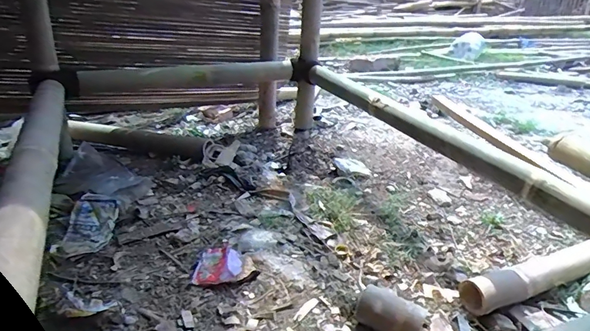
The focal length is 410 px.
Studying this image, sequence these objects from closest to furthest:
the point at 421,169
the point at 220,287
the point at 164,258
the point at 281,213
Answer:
1. the point at 220,287
2. the point at 164,258
3. the point at 281,213
4. the point at 421,169

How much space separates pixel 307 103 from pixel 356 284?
0.896m

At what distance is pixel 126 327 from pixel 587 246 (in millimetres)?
933

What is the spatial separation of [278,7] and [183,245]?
104.0 cm

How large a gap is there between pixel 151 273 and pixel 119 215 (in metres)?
0.244

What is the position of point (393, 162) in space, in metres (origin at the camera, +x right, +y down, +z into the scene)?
(0.337, -0.009, 1.420)

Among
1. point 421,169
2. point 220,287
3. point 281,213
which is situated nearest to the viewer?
point 220,287

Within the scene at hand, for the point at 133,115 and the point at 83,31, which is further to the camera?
the point at 133,115

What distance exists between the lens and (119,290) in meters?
0.820

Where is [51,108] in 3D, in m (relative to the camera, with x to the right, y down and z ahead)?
(-0.550, -0.128, 0.937)

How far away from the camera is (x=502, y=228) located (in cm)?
104.5

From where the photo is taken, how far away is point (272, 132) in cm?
171.3

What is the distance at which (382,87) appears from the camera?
2467 mm

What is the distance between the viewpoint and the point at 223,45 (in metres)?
1.625

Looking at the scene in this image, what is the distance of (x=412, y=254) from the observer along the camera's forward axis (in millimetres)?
943

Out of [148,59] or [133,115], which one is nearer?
[148,59]

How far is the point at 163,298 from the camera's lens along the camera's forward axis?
32.03 inches

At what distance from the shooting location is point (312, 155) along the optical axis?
1.473m

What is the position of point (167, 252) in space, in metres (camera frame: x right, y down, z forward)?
(-0.290, 0.197, 0.945)

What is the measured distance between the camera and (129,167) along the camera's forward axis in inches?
54.08

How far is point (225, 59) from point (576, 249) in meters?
1.286

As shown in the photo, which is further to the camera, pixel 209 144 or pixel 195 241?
pixel 209 144

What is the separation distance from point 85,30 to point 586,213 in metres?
1.467
